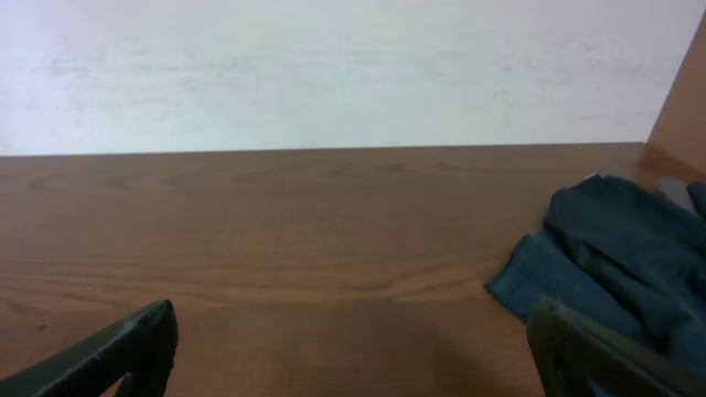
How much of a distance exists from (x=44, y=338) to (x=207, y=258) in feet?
0.457

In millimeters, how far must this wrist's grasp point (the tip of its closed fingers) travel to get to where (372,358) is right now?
197

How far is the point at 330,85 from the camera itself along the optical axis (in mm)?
554

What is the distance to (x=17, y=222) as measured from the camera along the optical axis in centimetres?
43.1

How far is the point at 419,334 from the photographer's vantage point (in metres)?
0.288

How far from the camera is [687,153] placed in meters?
0.552

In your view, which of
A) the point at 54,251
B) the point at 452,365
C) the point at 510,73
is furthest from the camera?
the point at 510,73

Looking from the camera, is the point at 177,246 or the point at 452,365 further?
the point at 177,246

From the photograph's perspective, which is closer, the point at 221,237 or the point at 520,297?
the point at 520,297

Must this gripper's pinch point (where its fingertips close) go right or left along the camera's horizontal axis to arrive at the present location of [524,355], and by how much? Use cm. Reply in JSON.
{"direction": "right", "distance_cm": 13.3}

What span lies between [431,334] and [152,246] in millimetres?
304

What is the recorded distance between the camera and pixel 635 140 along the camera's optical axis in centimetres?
61.7

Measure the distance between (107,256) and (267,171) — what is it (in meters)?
0.233

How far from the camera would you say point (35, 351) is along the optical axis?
0.911 ft

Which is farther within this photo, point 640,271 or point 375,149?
point 375,149

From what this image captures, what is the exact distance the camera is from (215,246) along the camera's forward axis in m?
0.388

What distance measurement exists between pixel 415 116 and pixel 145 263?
1.423 ft

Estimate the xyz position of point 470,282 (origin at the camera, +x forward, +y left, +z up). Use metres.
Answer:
(0.336, -0.114, -0.081)

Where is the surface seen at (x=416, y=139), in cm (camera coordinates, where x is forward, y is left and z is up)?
(60.5, -11.2, 9.7)

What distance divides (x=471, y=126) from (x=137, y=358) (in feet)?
1.947

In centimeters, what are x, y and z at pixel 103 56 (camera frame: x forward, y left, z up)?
(52.8, 36.7, 20.9)

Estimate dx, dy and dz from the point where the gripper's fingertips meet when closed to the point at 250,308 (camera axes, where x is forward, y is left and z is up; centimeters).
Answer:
(21.8, 8.6, -6.3)

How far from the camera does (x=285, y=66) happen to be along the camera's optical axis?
0.539 meters

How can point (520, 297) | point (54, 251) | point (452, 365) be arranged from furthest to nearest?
point (54, 251), point (520, 297), point (452, 365)

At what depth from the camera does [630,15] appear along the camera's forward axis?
1.691 ft

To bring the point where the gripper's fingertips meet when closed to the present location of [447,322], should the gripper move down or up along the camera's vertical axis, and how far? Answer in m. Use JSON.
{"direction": "down", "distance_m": 0.070}

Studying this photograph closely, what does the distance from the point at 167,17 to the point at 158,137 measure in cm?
18.9
